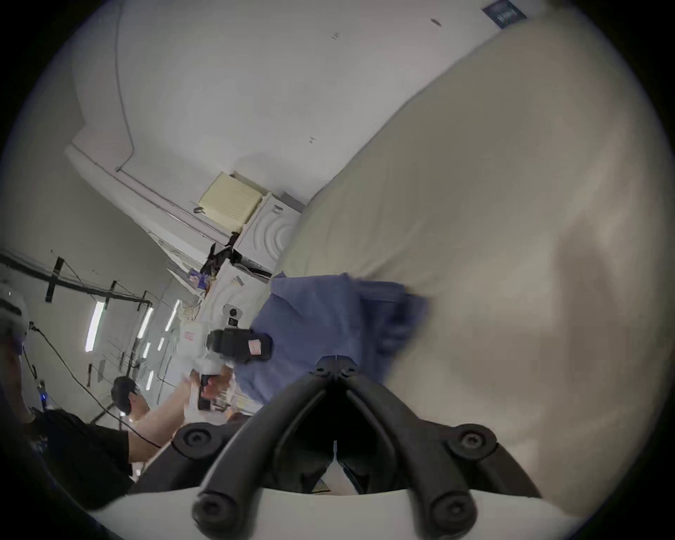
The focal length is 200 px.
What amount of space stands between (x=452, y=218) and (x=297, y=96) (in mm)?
1156

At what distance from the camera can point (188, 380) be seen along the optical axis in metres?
0.26

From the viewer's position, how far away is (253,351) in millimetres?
245

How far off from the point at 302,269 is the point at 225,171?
1.64 m

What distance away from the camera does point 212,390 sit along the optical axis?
10.31 inches

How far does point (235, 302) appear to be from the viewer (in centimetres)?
120.0

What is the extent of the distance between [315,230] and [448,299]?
1.989ft

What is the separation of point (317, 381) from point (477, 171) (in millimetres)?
235

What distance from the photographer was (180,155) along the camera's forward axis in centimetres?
143.1

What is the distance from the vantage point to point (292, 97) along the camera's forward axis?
0.82m

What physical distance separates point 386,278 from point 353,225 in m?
0.20

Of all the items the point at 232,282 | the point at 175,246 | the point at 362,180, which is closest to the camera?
the point at 362,180

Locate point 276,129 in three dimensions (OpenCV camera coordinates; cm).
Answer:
(-39.7, -91.8, 105.3)

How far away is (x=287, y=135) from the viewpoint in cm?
108.5

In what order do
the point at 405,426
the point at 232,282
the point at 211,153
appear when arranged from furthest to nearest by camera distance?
the point at 211,153 → the point at 232,282 → the point at 405,426

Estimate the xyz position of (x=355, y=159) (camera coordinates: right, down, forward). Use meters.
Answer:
(0.090, -0.554, 0.901)

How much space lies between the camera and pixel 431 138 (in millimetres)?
285

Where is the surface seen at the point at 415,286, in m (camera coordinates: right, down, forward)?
(0.073, 0.015, 0.179)

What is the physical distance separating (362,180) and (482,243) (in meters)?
0.46

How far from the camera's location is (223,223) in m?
1.53

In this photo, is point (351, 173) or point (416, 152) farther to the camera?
point (351, 173)

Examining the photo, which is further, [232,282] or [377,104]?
[232,282]
